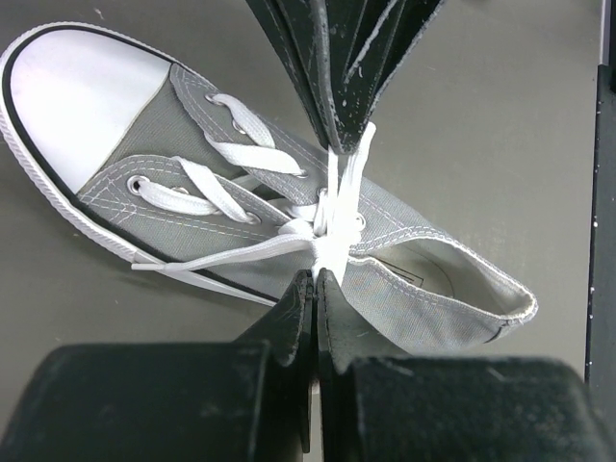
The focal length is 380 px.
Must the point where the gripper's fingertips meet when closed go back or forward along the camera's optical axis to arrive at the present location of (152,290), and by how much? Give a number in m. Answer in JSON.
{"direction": "forward", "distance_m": 0.038}

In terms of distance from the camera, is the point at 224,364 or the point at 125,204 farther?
the point at 125,204

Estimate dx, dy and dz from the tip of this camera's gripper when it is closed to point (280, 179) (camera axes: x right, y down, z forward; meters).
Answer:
(-0.014, -0.041, 0.007)

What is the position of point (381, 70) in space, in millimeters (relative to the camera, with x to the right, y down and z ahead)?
(27, -63, 147)

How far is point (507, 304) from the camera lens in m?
0.18

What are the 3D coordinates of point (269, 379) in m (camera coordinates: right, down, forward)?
(-0.005, 0.016, 0.039)

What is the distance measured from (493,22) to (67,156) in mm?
318

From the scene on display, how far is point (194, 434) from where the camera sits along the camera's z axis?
3.0 centimetres

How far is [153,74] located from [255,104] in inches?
2.80

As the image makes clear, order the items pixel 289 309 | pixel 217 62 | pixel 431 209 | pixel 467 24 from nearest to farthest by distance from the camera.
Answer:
pixel 289 309 < pixel 217 62 < pixel 431 209 < pixel 467 24

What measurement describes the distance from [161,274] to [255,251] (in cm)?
6.3

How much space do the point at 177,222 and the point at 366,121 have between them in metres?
0.09

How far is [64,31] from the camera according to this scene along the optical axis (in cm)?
15.1

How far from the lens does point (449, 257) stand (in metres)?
0.19

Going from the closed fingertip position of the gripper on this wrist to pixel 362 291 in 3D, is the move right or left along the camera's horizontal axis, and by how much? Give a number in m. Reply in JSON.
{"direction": "right", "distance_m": 0.024}

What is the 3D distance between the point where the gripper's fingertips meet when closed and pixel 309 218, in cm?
2.5

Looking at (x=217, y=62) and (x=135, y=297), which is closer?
(x=135, y=297)

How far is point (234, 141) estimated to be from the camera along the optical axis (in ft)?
0.52

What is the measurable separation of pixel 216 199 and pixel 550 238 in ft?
0.85

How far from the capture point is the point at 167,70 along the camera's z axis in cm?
16.1

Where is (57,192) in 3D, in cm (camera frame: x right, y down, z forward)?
(-10.4, -1.6, 15.1)

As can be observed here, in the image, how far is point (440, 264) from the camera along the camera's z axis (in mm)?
212

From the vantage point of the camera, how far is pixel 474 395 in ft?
0.10

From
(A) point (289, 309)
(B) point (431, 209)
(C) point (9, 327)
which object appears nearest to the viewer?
(A) point (289, 309)

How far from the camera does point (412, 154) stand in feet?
0.83

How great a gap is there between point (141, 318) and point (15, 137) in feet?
0.31

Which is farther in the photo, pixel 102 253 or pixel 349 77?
pixel 102 253
